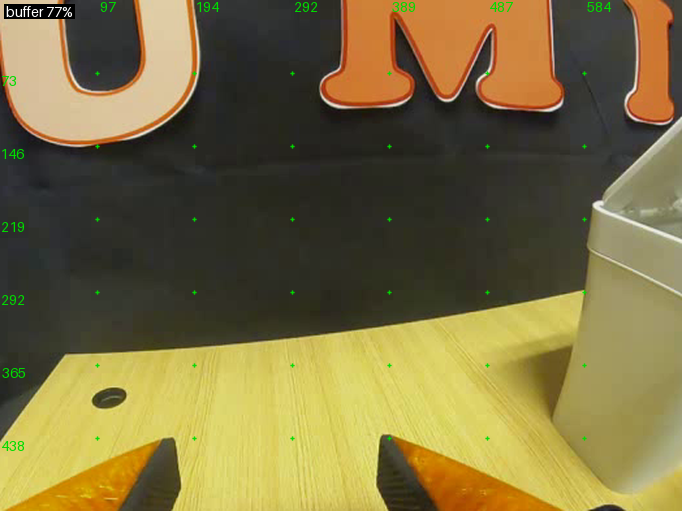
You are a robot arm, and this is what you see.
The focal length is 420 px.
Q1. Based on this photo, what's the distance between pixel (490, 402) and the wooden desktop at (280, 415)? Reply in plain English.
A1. The vector from pixel (490, 402) to the wooden desktop at (280, 415) has a length of 30.1 centimetres.

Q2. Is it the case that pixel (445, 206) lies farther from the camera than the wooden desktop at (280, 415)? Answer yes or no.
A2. Yes

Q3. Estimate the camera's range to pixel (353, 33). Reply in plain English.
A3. From where the picture was taken, pixel (353, 33) is about 49.7 centimetres away.

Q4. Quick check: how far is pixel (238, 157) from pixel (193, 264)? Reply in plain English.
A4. The actual distance between pixel (238, 157) and pixel (193, 264) is close to 20.6 centimetres.

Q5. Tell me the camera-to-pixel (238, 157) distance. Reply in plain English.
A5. Along the camera's viewing axis, pixel (238, 157) is 55.5 centimetres out.

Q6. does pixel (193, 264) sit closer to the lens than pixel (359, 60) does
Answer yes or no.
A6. No

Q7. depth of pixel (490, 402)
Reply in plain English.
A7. In this image, the depth of pixel (490, 402) is roughly 54.3 centimetres.

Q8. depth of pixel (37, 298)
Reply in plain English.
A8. Pixel (37, 298) lies at roughly 59.9 centimetres from the camera.

